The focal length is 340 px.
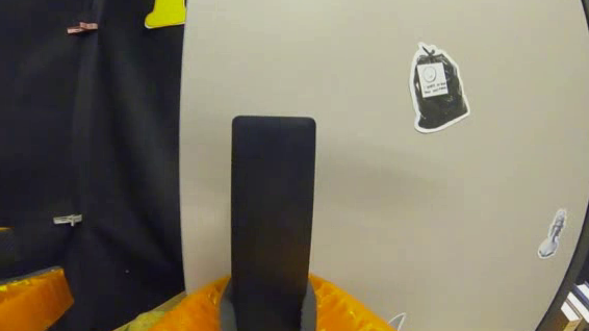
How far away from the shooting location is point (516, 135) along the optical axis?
0.550 ft

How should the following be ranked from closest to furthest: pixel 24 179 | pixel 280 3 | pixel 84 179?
1. pixel 280 3
2. pixel 24 179
3. pixel 84 179

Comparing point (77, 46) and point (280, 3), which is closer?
point (280, 3)

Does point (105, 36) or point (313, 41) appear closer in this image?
point (313, 41)

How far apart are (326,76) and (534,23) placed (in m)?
0.157

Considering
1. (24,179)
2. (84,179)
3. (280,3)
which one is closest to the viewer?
(280,3)

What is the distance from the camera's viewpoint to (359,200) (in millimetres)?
167

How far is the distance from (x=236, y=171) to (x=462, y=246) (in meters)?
0.139

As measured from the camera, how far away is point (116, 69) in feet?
2.770

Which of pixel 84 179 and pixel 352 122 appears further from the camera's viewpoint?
pixel 84 179

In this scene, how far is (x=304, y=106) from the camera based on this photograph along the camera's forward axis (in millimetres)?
161

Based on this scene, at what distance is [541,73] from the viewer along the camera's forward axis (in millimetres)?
165

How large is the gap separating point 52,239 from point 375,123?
3.331ft

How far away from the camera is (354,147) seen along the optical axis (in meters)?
0.164

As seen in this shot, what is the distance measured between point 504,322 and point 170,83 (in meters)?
0.894

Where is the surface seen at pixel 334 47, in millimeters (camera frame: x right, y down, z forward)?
(21, -68, 160)

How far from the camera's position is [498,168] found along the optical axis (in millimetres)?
169

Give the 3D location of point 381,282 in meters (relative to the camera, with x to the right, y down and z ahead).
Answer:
(0.048, 0.074, 0.170)

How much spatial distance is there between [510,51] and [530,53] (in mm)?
18

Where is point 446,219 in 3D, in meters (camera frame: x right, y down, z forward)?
(0.084, 0.035, 0.170)

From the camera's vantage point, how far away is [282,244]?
12.7 cm

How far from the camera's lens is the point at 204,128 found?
0.158 m
